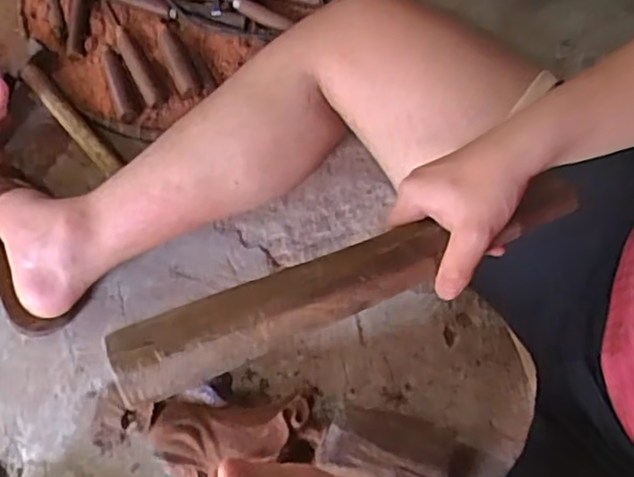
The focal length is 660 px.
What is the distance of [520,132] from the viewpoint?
44.0 cm

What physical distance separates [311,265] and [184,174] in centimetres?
28.0

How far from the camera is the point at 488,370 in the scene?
711mm

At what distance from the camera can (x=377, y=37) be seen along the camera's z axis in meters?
0.657

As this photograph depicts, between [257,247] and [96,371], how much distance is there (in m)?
0.231

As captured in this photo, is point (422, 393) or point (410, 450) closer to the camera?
point (410, 450)

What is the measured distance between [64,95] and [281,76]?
0.314m

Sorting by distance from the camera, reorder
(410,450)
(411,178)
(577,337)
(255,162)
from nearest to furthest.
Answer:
(411,178), (577,337), (410,450), (255,162)

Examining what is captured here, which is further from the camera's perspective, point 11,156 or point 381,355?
point 11,156

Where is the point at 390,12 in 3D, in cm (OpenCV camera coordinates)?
(7.4, -22.7, 66.4)

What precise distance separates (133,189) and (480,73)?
14.63 inches

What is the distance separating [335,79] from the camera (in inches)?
26.25

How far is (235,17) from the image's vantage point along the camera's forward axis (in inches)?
33.85

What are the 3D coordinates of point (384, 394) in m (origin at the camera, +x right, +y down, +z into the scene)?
(0.073, 0.169, 0.711)

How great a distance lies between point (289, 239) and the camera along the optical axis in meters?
0.793

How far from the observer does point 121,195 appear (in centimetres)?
70.0

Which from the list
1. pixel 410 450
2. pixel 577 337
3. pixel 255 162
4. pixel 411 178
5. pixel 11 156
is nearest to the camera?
pixel 411 178

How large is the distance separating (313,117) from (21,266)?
0.348 meters

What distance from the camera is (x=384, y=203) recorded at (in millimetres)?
785

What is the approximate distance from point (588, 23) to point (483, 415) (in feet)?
1.636

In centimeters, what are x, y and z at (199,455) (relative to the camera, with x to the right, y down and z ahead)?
(-11.4, 21.0, 63.7)

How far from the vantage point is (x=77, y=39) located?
90.7 cm

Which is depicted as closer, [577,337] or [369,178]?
[577,337]
